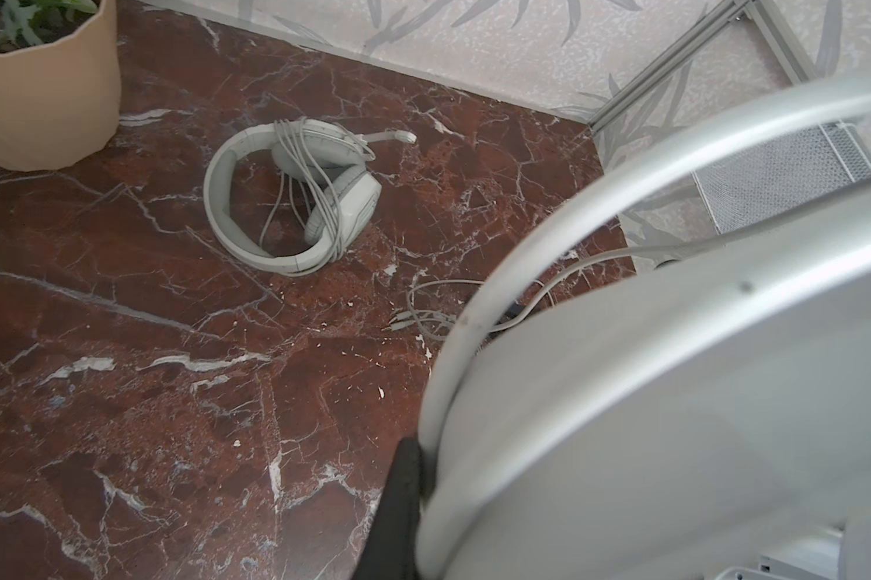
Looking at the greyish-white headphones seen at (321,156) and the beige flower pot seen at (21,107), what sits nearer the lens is the beige flower pot.
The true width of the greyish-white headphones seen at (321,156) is 19.8 cm.
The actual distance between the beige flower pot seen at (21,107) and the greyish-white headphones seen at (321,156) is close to 26.1 cm.
